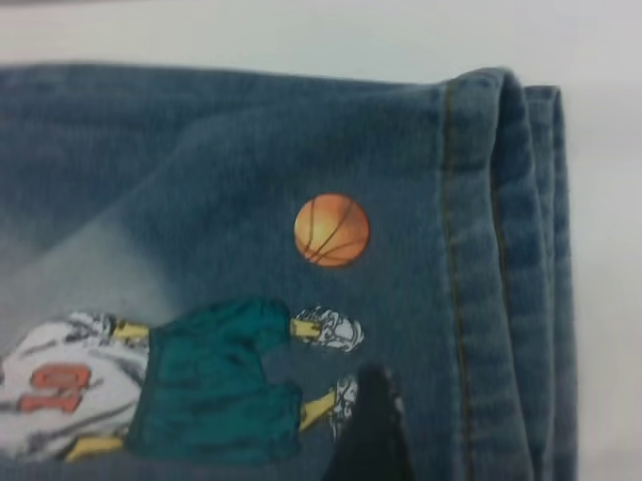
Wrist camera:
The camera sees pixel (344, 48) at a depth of 28.2 centimetres.
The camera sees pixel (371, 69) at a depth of 27.4 centimetres.
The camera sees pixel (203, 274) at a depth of 23.7 centimetres.
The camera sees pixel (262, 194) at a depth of 24.2 centimetres.
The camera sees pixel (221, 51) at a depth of 29.5 centimetres.
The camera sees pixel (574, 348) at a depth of 20.8 centimetres.
